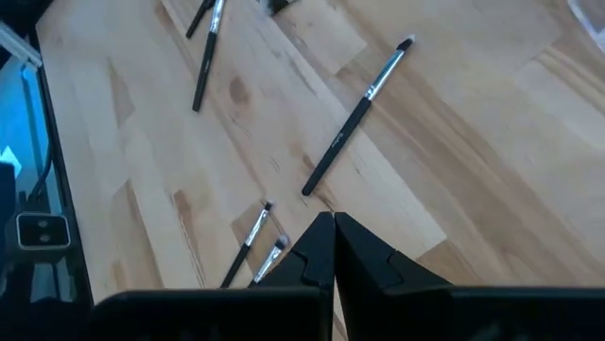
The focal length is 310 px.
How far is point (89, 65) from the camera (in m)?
0.41
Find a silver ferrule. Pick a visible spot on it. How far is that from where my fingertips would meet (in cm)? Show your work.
Where the fingertips would meet: pixel (337, 223), depth ≈ 10.9 cm
Silver ferrule: pixel (376, 85), depth ≈ 22.0 cm
Forward = object depth - fingertip depth = 22.0 - 10.9 = 11.1 cm
Right of the fingertips ≈ 3.9 cm
Down from the fingertips ≈ -8.0 cm
Straight-line distance = √(forward² + right² + down²) = √(11.1² + 3.9² + (-8.0)²) = 14.2 cm
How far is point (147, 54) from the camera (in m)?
0.36
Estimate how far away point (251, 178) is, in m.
0.26
